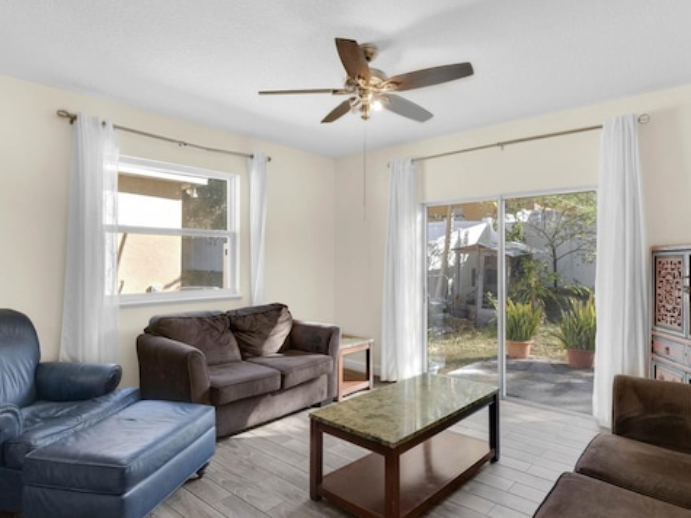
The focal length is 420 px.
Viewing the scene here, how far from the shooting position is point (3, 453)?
2.06 metres

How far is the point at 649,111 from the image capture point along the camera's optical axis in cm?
317

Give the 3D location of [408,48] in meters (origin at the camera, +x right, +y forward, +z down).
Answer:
(0.38, 2.51, -1.29)

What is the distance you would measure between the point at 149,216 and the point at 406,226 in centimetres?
253

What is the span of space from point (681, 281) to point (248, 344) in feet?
11.2

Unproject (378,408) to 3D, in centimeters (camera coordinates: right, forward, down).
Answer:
(20, 248, 88)

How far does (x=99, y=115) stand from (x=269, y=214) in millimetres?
1827

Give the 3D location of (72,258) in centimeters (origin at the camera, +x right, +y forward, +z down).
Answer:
(-208, 322, -1)

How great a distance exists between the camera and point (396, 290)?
4512mm

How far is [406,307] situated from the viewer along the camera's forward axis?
14.7 ft

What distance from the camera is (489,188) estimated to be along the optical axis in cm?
405

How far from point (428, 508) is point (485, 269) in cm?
253

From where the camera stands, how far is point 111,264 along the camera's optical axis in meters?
3.38

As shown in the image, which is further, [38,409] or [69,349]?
[69,349]

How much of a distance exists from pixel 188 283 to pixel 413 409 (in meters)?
2.63

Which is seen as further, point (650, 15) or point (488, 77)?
point (488, 77)

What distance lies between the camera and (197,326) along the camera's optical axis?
3.57 meters

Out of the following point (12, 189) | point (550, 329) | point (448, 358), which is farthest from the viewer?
point (448, 358)

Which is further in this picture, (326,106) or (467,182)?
(467,182)

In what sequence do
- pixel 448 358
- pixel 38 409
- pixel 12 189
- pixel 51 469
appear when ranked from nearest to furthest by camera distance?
pixel 51 469, pixel 38 409, pixel 12 189, pixel 448 358

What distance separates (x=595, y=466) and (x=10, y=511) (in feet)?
9.02

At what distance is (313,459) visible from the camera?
2.30m

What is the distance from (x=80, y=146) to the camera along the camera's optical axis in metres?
3.23
